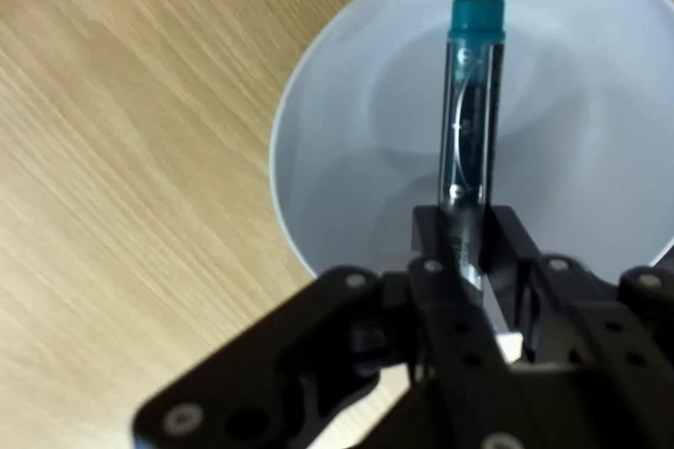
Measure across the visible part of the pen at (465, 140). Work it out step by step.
Real size ≈ 1.4 cm
Edges: (442, 138), (493, 143)
Apparent size = √((493 - 442)² + (143 - 138)²) = 51 px
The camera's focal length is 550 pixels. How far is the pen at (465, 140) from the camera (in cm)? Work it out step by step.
Depth = focal length · real size / apparent size = 550 · 1.4 / 51 = 15.1 cm
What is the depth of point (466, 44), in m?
0.146
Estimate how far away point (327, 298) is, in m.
0.113
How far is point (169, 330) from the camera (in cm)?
33.4
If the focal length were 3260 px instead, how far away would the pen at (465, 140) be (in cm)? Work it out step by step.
Depth = focal length · real size / apparent size = 3260 · 1.4 / 51 = 89.5 cm
